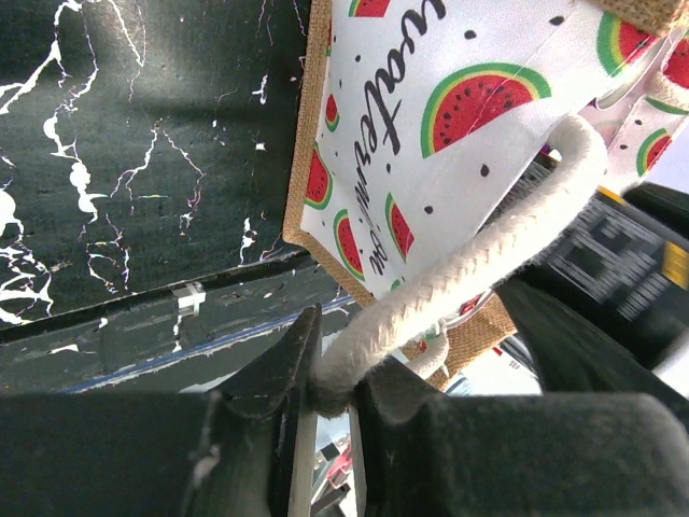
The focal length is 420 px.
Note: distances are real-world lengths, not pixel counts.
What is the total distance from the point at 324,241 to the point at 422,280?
220 mm

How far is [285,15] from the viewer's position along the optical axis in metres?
0.207

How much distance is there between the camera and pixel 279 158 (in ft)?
0.870

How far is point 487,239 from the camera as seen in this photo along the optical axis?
7.5 cm

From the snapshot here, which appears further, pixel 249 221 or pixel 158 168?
pixel 249 221

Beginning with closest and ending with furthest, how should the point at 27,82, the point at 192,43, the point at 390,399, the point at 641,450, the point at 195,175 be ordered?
the point at 641,450 → the point at 390,399 → the point at 27,82 → the point at 192,43 → the point at 195,175

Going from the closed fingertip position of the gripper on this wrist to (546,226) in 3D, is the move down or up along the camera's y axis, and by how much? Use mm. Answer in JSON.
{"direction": "up", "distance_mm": 25}

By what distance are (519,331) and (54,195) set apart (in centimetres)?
21.3

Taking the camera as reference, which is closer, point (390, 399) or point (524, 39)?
point (390, 399)

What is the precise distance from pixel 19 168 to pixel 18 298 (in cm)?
7.8

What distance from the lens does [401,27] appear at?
6.62 inches

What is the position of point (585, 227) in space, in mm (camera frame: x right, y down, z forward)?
(83, -11, 139)

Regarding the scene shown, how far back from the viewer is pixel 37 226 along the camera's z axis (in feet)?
0.664

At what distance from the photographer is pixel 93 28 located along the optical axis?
0.165 metres

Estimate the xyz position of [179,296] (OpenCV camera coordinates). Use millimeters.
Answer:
(-111, 25, 297)

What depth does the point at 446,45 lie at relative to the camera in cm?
15.5

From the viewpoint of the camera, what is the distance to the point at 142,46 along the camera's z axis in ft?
0.587

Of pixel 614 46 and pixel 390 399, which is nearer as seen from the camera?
pixel 390 399

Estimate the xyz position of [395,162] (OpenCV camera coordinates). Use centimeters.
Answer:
(2.4, -4.0, 17.1)

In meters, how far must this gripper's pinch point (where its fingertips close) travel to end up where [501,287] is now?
0.062

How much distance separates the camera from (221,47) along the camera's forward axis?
199 mm

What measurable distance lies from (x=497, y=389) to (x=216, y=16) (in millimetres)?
945

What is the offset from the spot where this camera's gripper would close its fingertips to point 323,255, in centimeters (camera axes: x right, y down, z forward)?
(-0.8, -2.3, 14.8)

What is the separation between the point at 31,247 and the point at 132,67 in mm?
103

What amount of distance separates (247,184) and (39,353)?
165mm

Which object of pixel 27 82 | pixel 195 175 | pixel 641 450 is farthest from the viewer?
pixel 195 175

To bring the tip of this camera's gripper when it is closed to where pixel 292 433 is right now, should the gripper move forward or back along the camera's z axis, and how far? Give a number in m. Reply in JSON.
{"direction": "back", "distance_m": 0.084}
